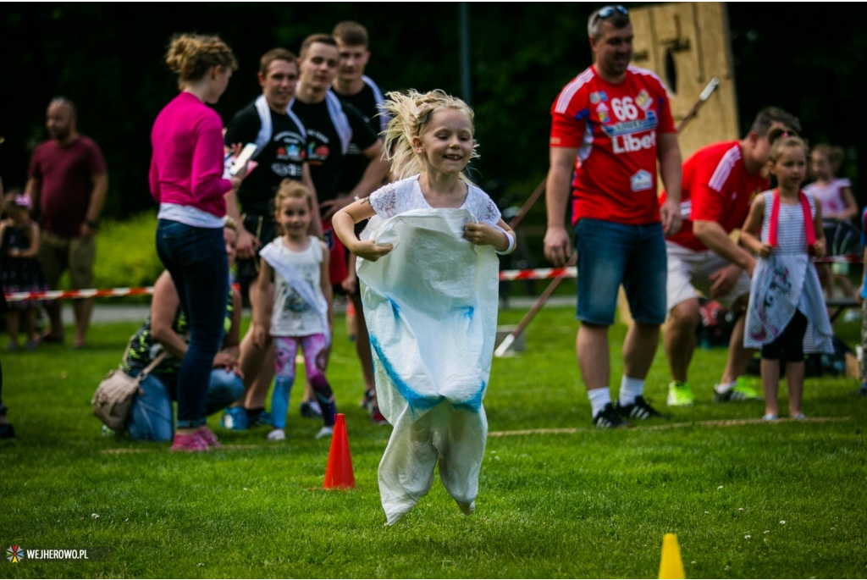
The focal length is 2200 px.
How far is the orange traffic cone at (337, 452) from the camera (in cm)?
1087.5
